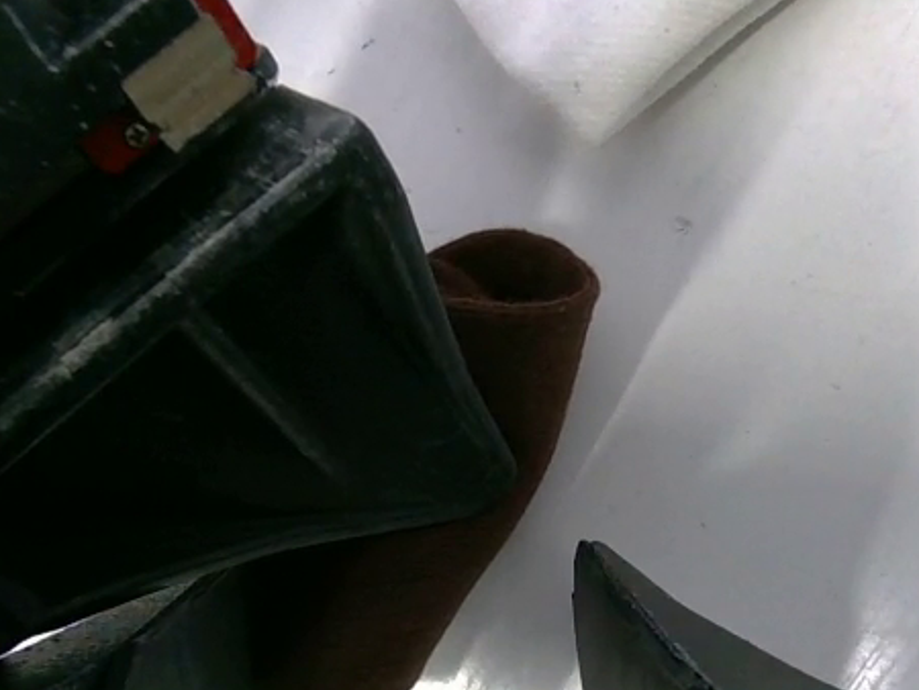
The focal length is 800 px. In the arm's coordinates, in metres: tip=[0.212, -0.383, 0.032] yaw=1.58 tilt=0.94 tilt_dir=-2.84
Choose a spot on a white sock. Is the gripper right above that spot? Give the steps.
White sock: at (619, 35)
Spot straight below the gripper: (420, 555)
Error right in the image ≈ 0.036 m
Error up in the image ≈ 0.092 m
Image right, in the arm's axes = (cos(yaw), sin(yaw)) = (cos(1.58), sin(1.58)) = (-0.009, 1.000)
Image up, in the arm's axes = (-sin(yaw), cos(yaw)) = (-1.000, -0.009)
Move = error right · image right + error up · image up = 0.036 · (-0.009, 1.000) + 0.092 · (-1.000, -0.009) = (-0.092, 0.035) m
Target = tip + move = (0.212, -0.383) + (-0.092, 0.035) = (0.120, -0.348) m
Length of the move = √((-0.092)² + 0.035²) = 0.098 m
Lined up (within 0.02 m)? 0.098 ≥ 0.02, so no
